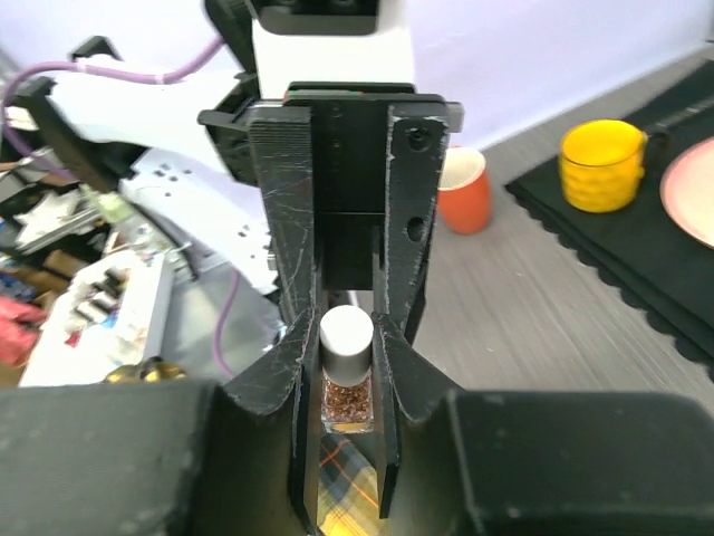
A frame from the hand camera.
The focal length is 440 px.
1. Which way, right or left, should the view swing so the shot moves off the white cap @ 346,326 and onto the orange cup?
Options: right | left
right
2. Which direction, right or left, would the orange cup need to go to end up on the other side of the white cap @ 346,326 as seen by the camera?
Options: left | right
left
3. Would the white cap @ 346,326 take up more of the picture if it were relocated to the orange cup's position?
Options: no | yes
no
